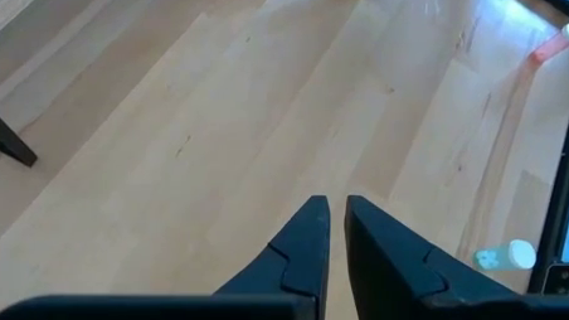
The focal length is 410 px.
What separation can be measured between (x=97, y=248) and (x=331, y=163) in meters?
0.235

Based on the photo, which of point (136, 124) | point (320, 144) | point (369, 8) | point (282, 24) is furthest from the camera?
point (369, 8)

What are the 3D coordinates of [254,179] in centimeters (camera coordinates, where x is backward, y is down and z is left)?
(-40.6, 1.9, 2.9)

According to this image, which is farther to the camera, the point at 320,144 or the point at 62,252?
the point at 320,144

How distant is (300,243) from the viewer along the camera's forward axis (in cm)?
7.7

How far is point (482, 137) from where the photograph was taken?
491 millimetres

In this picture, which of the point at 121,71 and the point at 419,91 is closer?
the point at 121,71

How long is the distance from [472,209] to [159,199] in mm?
337

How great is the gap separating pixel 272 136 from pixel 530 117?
1.147 ft

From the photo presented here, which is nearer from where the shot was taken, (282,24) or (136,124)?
(136,124)

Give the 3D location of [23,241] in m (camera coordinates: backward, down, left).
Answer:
(-0.341, 0.067, 0.216)

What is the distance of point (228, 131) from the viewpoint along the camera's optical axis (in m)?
0.415

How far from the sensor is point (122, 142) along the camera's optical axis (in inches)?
15.19

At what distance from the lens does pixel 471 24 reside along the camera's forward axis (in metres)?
0.550

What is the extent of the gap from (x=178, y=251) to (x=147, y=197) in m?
0.057

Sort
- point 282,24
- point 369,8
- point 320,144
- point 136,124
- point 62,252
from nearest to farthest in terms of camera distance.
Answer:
1. point 62,252
2. point 136,124
3. point 320,144
4. point 282,24
5. point 369,8

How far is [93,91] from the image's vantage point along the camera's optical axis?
39.5 centimetres

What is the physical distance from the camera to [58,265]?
1.121 feet

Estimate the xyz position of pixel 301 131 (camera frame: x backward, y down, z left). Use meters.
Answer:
(-0.435, -0.030, -0.018)

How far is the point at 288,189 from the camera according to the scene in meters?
0.411

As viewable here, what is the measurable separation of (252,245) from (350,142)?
0.153m

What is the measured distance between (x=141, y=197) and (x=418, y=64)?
35.9 cm

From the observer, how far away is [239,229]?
386mm
